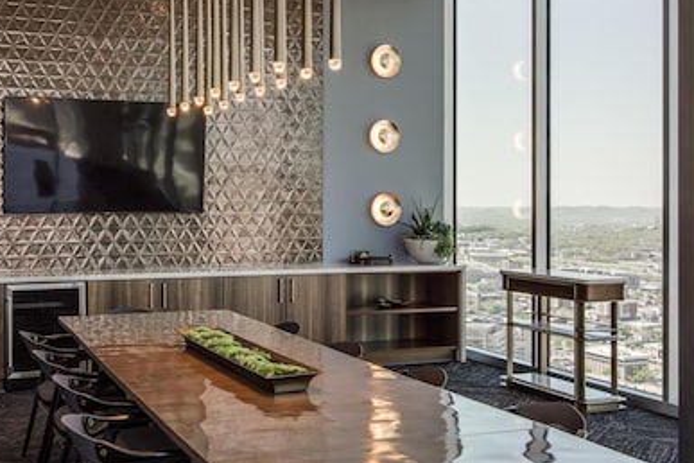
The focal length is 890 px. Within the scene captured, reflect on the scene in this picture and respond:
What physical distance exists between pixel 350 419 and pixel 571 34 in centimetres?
530

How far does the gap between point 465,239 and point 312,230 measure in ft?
4.98

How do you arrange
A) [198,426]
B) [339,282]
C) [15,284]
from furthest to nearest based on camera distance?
[339,282] > [15,284] > [198,426]

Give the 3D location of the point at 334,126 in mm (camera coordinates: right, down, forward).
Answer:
(-124, -995, 8496)

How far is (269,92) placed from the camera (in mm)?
8254

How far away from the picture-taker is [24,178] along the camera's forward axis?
23.6ft

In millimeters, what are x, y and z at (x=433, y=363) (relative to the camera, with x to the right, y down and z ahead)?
(787, 1214, 8225)

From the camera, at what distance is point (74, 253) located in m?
7.39

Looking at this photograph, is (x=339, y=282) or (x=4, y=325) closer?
(x=4, y=325)

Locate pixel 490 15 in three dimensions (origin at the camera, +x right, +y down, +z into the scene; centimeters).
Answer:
(132, -200, 842)

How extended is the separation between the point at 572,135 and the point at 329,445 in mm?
5334

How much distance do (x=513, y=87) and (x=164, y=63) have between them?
3085 mm

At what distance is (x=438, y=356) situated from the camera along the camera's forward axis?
27.1 feet

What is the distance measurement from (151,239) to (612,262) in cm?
380

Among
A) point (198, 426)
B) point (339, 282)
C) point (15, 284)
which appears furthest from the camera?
point (339, 282)

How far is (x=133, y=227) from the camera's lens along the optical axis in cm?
763

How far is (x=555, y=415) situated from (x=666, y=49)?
13.2ft

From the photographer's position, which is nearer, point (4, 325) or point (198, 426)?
point (198, 426)

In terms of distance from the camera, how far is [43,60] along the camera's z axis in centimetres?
729

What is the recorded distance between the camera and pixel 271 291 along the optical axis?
7.51 metres

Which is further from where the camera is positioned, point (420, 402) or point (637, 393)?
point (637, 393)

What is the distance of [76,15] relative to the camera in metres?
7.41

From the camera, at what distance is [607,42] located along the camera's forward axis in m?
6.96
